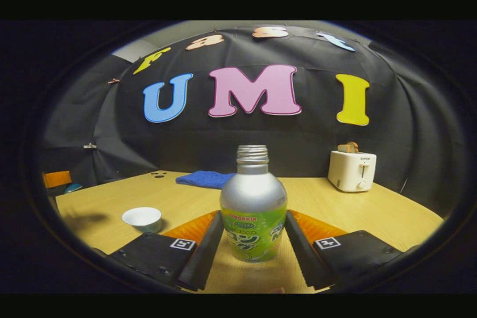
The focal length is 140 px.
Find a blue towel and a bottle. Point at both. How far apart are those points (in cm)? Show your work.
Blue towel: at (204, 178), depth ≈ 54.7 cm
Bottle: at (253, 193), depth ≈ 10.8 cm
Offset in the image plane ≈ 20.9 cm
Depth offset = 54.7 − 10.8 = 43.9 cm
Total distance = √(offset in the image plane² + depth offset²) = √(20.9² + 43.9²) = 48.6 cm
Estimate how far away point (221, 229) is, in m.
0.12
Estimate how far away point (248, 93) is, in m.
0.45
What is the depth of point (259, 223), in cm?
10.6
